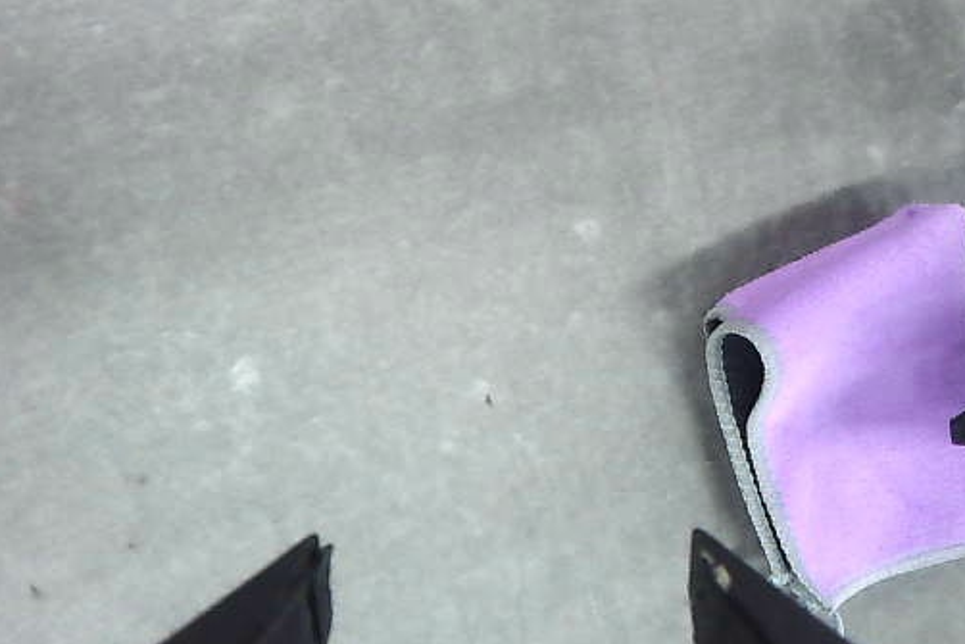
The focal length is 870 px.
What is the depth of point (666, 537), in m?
0.33
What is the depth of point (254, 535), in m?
0.28
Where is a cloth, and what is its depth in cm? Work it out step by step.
Location: (848, 354)
Edge pixels: (821, 250), (922, 565)
Span in the image = sqrt((922 - 821)**2 + (565 - 250)**2) = 331 px
Actual span ~ 12.9 cm
Distance = focal length * actual span / span in the image = 870 * 12.9 / 331 = 33.9 cm
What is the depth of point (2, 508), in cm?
25.8
